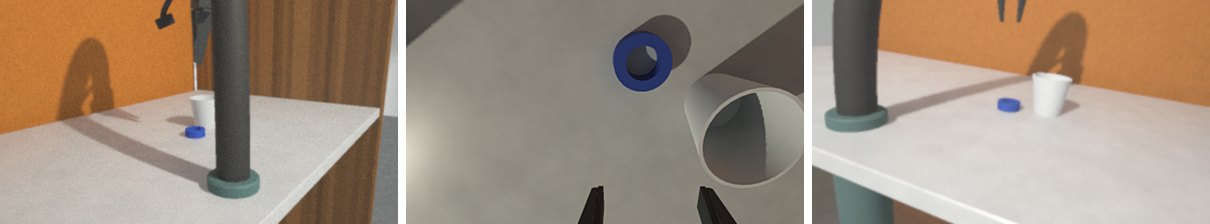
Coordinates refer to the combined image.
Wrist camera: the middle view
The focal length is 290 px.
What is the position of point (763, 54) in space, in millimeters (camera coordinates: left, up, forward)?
(-155, 57, 279)

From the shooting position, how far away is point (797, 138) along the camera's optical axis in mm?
227

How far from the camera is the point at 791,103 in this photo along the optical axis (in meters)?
0.22

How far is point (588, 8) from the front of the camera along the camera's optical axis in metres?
0.26

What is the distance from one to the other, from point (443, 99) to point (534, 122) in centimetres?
8.8

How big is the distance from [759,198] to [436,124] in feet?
1.22

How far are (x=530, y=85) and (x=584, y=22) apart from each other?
0.262 ft

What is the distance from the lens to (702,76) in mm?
286

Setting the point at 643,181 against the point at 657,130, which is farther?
the point at 643,181

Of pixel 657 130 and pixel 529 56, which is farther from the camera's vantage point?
pixel 657 130

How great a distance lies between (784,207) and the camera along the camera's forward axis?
356 mm

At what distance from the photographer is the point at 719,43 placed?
0.27 meters

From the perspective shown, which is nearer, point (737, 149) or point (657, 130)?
point (737, 149)

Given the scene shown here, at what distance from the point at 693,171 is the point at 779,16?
0.595ft

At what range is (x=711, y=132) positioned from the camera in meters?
0.29

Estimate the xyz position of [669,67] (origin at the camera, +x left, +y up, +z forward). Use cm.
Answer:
(-5.9, 4.0, 26.2)

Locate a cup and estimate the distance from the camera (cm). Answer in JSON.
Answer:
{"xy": [745, 130], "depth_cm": 27.9}

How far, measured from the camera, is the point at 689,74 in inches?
11.21
